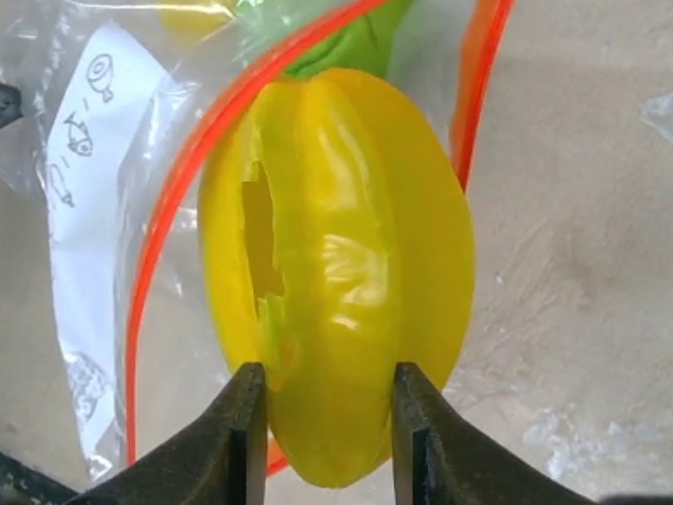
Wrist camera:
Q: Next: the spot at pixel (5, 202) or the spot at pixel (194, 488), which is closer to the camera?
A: The spot at pixel (194, 488)
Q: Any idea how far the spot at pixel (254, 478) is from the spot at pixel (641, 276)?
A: ~17.7 cm
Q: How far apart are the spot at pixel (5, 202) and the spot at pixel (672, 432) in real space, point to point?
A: ~36.0 cm
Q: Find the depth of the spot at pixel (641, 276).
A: ~24.1 cm
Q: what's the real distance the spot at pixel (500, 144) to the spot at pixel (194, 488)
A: ~21.2 cm
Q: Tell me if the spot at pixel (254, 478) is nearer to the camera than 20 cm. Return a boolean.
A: True
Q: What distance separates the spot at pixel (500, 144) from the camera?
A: ~26.2 cm
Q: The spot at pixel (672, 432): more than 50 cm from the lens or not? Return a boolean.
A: False
